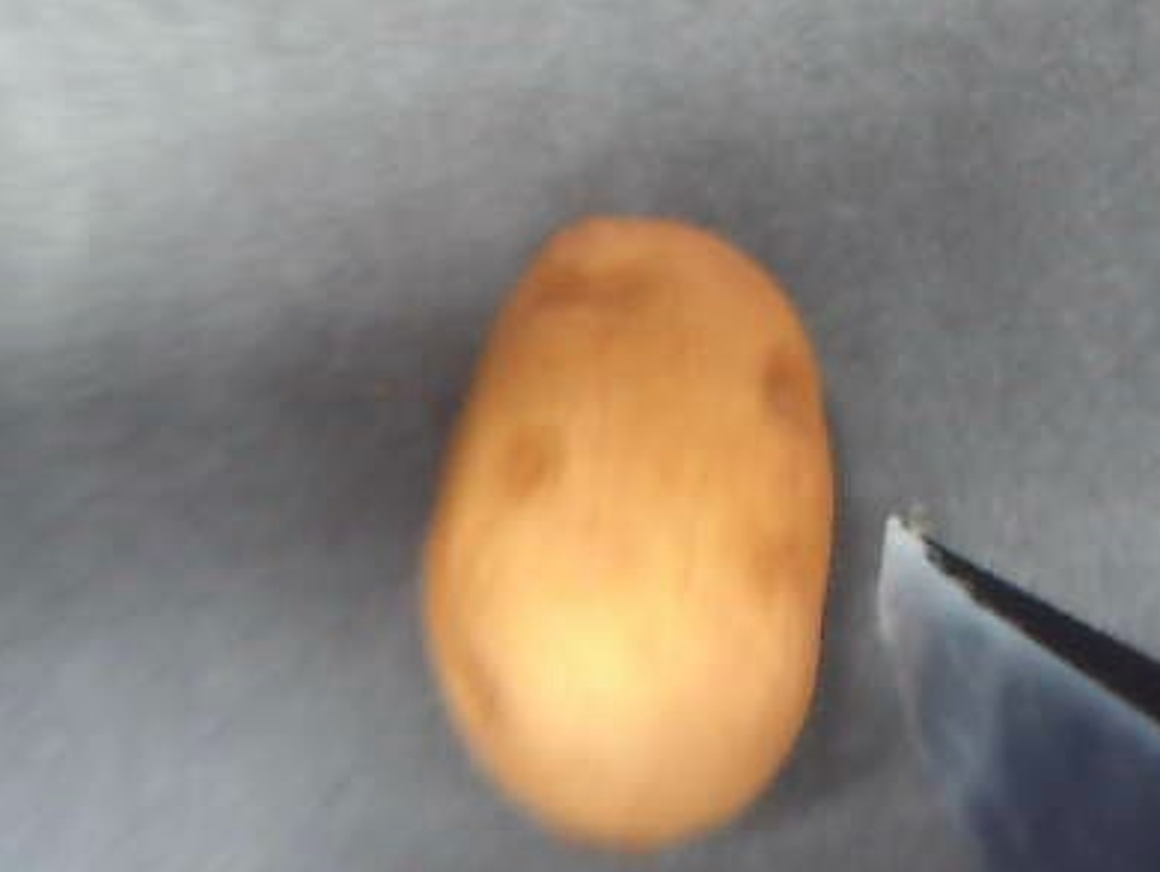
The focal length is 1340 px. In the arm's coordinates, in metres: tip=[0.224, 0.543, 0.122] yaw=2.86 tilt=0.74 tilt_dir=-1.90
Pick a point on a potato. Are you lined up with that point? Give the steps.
Potato: pixel (632, 537)
Spot straight below the gripper: (411, 671)
Error right in the picture: about 0.029 m
Error up in the picture: about 0.012 m
Picture right, in the arm's axes = (cos(yaw), sin(yaw)) = (cos(2.86), sin(2.86)) = (-0.961, 0.278)
Picture up, in the arm's axes = (-sin(yaw), cos(yaw)) = (-0.278, -0.961)
Move = error right * picture right + error up * picture up = 0.029 * (-0.961, 0.278) + 0.012 * (-0.278, -0.961) = (-0.031, -0.003) m
New position = tip + move = (0.224, 0.543) + (-0.031, -0.003) = (0.193, 0.540) m
Distance to move = sqrt((-0.031)^2 + (-0.003)^2) = 0.031 m
Lined up (within 0.02 m)? 0.031 >= 0.02, so no
